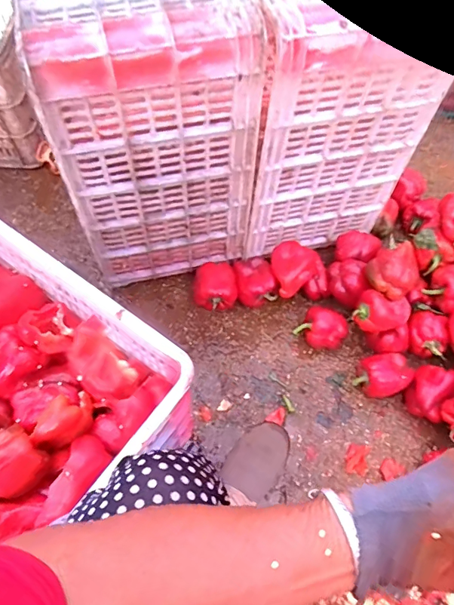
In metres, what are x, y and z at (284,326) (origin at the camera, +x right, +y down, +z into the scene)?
(0.120, 0.050, 0.920)

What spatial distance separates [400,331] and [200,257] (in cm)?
41.7

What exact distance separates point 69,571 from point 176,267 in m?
0.715

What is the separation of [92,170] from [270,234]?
0.382m

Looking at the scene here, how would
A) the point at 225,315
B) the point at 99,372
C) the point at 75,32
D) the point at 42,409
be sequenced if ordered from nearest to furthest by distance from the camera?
the point at 99,372 < the point at 75,32 < the point at 42,409 < the point at 225,315

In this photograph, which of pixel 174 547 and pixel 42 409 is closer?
pixel 174 547

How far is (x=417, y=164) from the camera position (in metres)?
1.158

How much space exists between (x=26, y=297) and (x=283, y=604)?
57.1 cm

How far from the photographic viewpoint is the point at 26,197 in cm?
105.8

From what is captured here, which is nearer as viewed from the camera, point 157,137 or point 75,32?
point 75,32

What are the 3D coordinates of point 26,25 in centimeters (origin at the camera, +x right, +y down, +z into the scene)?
(-24.2, -33.4, 54.1)

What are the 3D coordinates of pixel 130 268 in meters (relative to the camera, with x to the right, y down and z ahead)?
(-0.194, -0.068, 0.887)

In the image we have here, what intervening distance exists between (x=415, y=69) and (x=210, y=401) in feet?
2.078

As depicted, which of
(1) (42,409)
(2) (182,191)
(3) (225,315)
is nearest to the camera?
(1) (42,409)

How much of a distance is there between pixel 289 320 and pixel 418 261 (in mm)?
286

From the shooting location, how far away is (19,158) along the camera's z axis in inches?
42.70

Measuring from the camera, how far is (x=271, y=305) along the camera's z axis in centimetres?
94.2

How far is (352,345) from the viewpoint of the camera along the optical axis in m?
0.910

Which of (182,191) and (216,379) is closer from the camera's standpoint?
(182,191)

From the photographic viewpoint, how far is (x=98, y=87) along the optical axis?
21.55 inches

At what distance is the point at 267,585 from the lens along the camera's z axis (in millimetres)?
256

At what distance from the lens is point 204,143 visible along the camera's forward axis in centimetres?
66.5

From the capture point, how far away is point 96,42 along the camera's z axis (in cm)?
52.3
